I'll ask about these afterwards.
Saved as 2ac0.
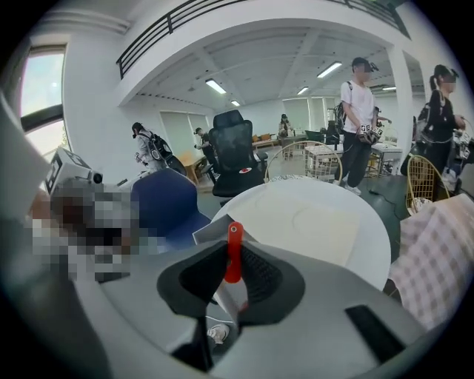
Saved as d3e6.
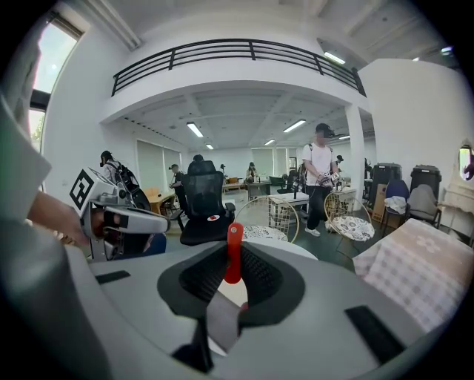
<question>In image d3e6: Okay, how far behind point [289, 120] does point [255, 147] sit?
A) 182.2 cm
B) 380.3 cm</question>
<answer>A) 182.2 cm</answer>
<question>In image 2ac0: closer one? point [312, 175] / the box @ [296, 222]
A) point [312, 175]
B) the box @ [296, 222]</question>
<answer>B) the box @ [296, 222]</answer>
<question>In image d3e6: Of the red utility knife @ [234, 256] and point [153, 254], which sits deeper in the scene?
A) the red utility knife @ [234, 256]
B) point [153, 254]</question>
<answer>B) point [153, 254]</answer>
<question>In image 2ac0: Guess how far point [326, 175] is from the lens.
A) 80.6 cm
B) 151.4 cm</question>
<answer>B) 151.4 cm</answer>
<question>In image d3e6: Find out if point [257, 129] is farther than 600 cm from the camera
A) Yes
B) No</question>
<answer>B) No</answer>
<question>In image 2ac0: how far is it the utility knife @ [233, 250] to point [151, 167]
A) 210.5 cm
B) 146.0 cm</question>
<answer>A) 210.5 cm</answer>
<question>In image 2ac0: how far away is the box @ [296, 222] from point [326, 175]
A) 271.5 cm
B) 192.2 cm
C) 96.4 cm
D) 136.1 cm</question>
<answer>B) 192.2 cm</answer>
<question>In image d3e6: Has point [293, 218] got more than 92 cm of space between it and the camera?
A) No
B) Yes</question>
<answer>B) Yes</answer>
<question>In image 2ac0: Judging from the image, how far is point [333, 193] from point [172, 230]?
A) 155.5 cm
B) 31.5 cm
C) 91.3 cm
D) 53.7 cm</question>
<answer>C) 91.3 cm</answer>
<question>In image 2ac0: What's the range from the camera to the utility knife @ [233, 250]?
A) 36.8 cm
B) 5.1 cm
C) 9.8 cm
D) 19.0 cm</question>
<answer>C) 9.8 cm</answer>
